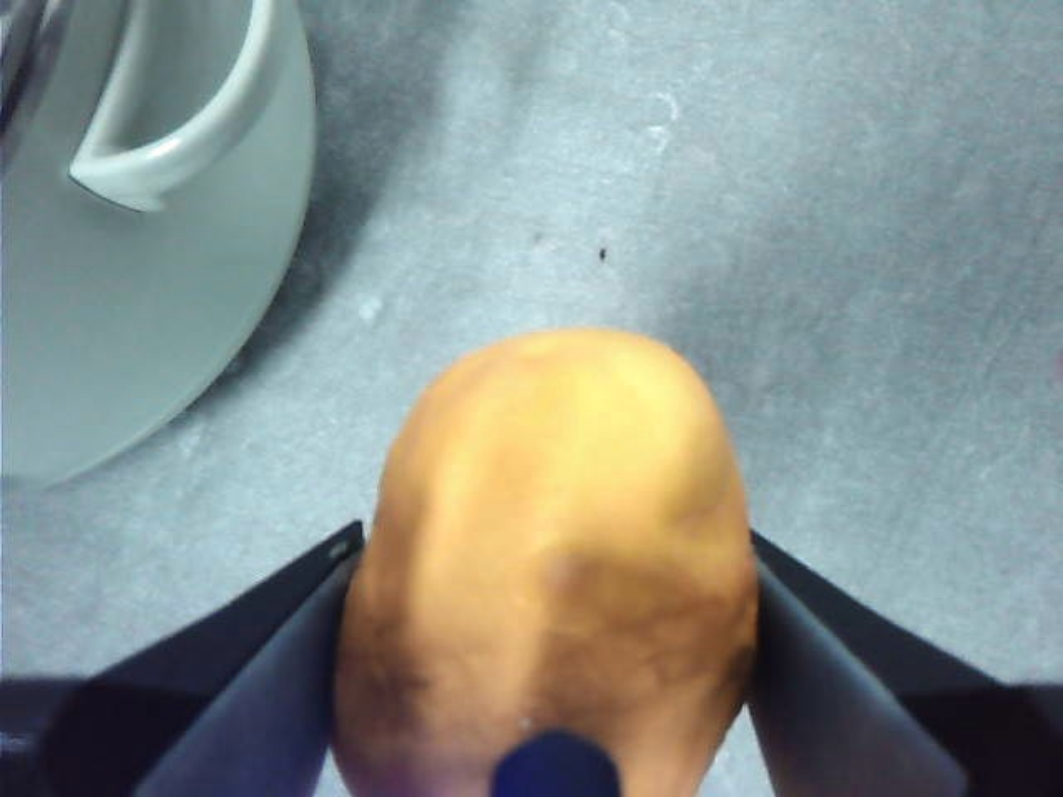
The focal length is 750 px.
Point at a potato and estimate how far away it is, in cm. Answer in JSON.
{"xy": [547, 547], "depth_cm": 8.4}
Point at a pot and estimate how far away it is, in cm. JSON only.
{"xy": [168, 125], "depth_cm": 17.1}
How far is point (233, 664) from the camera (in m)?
0.083
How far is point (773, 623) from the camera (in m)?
0.106
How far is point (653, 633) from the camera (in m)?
0.088
